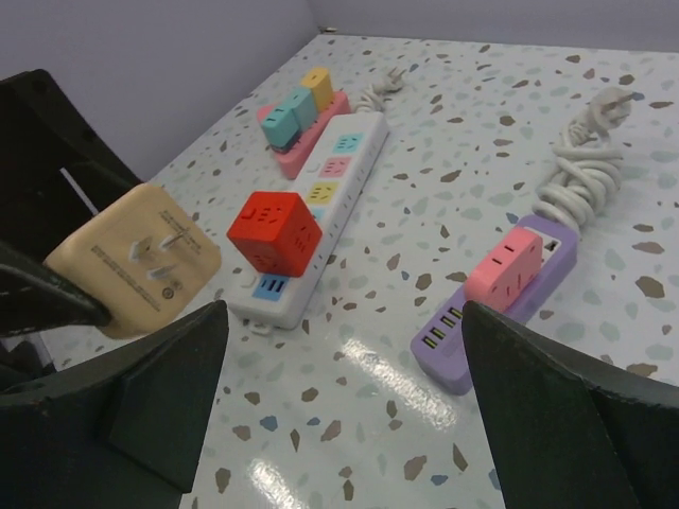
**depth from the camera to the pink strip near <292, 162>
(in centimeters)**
Its depth is about 53.8 centimeters.

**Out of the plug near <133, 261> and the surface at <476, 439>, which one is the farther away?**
That would be the surface at <476, 439>.

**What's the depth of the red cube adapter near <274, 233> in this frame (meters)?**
0.369 meters from the camera.

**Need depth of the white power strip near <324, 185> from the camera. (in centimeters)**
Maybe 48.1 centimeters.

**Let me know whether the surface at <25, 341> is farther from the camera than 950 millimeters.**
No

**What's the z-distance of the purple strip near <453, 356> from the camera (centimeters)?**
About 30.6 centimeters.

